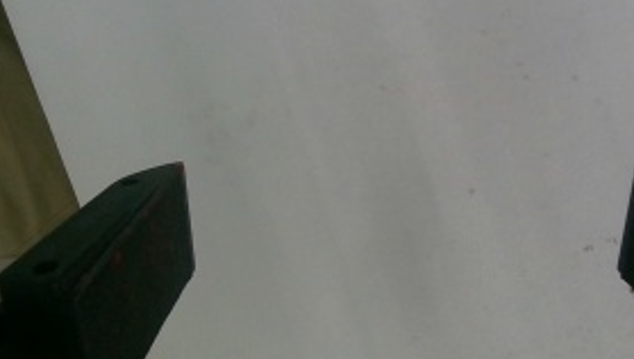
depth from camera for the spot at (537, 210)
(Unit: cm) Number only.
21.1
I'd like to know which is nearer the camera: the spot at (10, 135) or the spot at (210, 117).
spot at (210, 117)
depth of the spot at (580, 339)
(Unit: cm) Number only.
21.7
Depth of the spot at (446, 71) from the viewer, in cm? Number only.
20.6
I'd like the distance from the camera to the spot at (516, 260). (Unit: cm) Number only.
21.4
